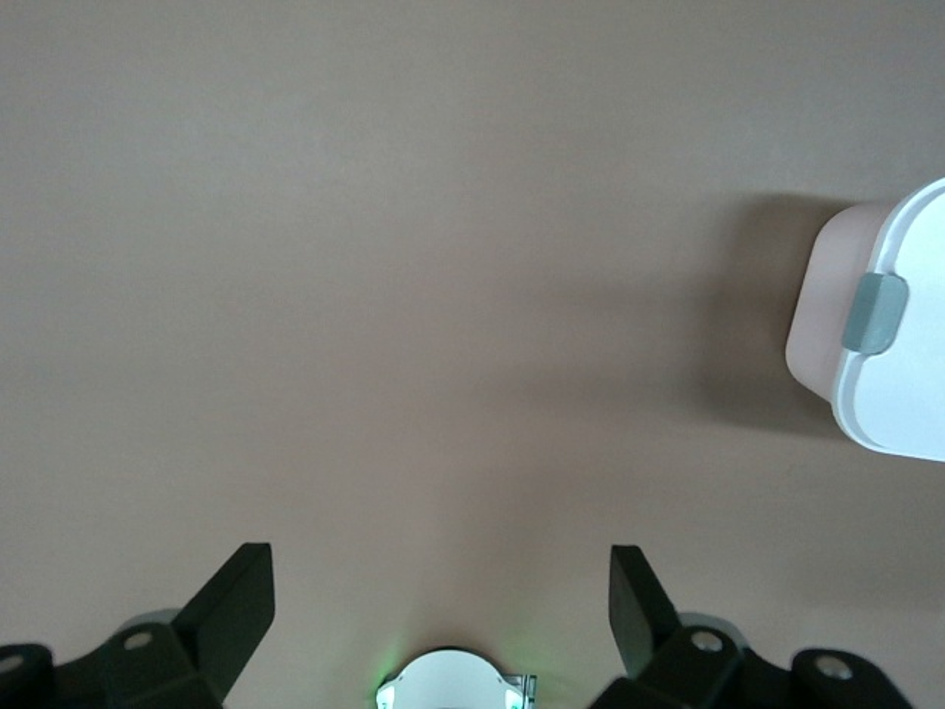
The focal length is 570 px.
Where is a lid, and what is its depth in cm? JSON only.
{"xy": [891, 375], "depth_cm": 47.8}
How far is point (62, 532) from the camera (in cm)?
67.4
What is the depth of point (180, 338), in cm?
61.9
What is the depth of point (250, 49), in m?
0.549
